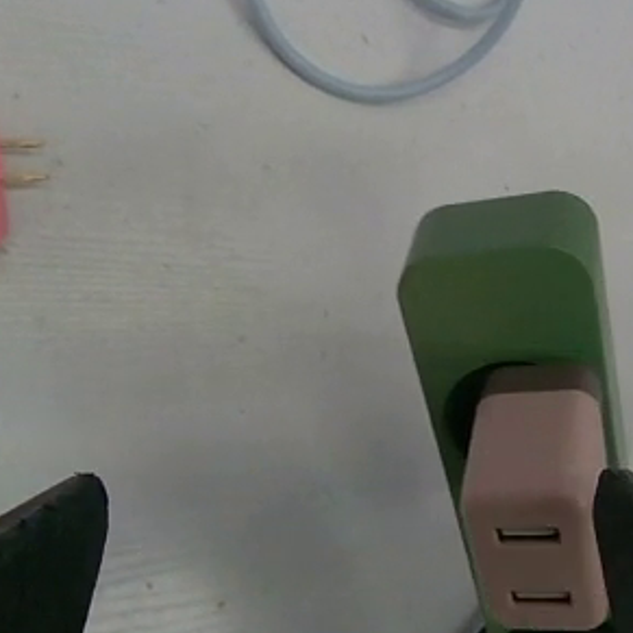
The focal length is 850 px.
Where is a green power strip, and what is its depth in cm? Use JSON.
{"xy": [503, 279], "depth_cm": 18.5}
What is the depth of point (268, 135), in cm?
37.8
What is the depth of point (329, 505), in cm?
38.5
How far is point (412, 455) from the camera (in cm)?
41.5
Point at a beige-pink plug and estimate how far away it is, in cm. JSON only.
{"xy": [536, 514], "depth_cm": 16.1}
